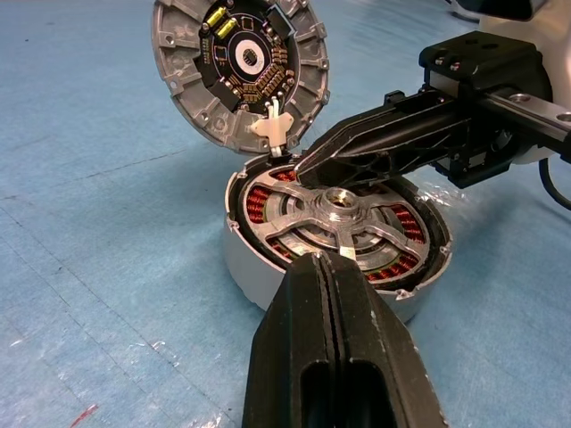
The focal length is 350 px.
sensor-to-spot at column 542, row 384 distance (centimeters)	14.5
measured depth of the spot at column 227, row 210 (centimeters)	13.6
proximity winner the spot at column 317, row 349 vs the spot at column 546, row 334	spot at column 317, row 349
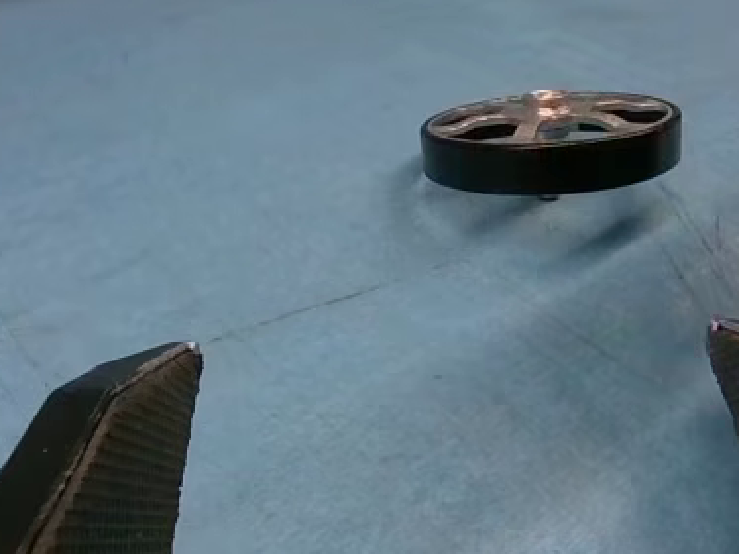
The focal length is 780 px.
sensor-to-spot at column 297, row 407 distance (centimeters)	18.9
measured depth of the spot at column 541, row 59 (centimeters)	36.1
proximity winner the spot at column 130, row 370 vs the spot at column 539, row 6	spot at column 130, row 370
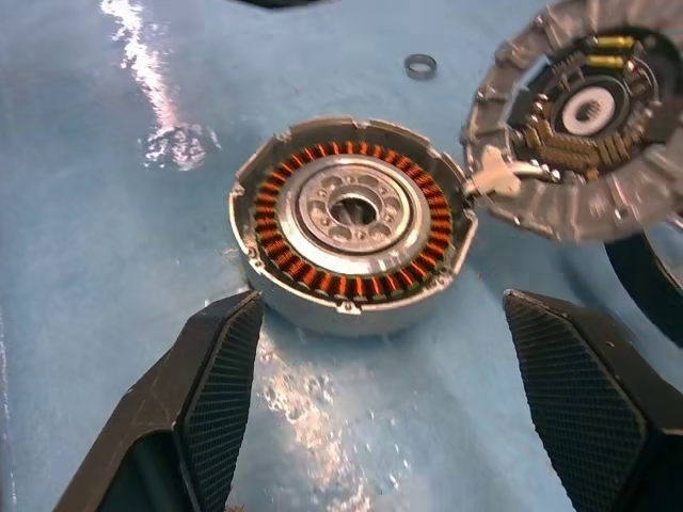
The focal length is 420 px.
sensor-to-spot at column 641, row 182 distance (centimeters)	12.3
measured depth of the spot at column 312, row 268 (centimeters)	15.2
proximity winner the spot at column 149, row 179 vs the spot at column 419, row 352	spot at column 419, row 352
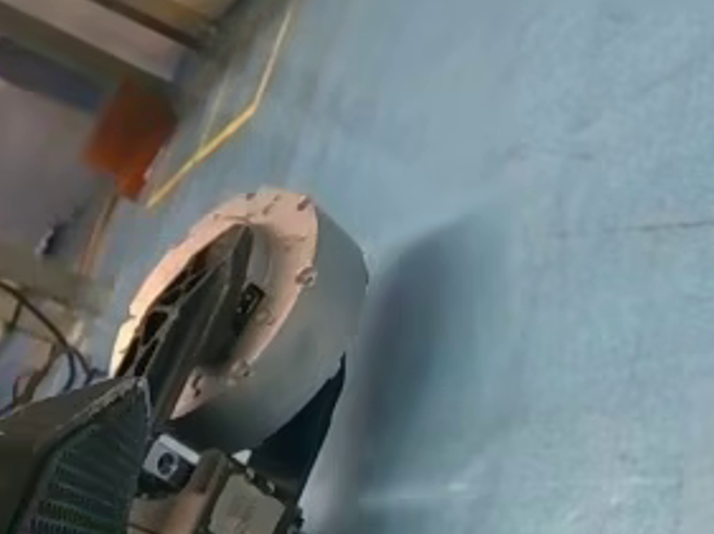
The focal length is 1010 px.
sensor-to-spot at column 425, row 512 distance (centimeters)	28.5
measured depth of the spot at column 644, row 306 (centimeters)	23.7
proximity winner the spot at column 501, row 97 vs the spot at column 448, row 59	spot at column 501, row 97
